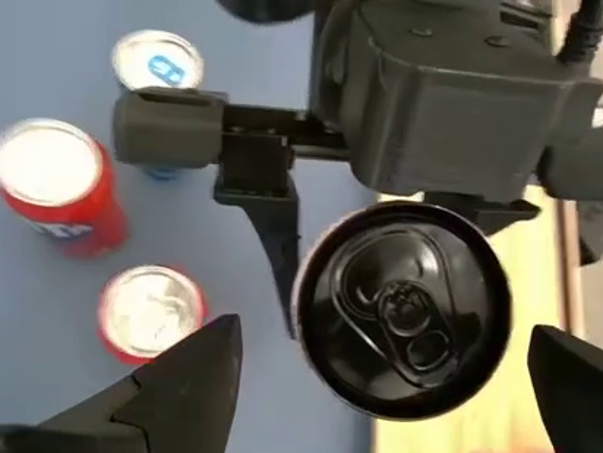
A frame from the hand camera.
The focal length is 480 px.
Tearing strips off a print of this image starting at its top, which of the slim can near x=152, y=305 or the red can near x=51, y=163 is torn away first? the red can
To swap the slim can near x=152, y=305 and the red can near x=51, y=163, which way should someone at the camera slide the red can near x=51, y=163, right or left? right
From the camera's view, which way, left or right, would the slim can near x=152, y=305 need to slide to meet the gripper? right
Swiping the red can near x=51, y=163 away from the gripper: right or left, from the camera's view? left
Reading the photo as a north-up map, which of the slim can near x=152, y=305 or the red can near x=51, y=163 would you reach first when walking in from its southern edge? the slim can
